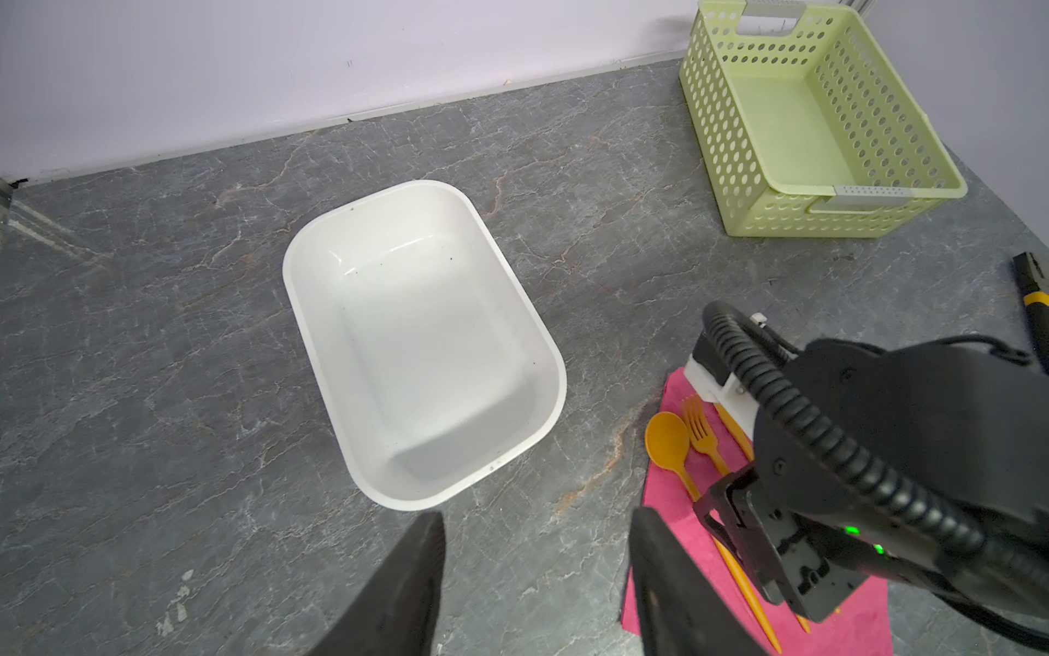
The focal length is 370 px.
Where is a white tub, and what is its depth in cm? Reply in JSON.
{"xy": [295, 272], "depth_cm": 29.8}
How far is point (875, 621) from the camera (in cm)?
28.2
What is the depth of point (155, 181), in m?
0.400
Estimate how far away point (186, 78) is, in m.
0.388
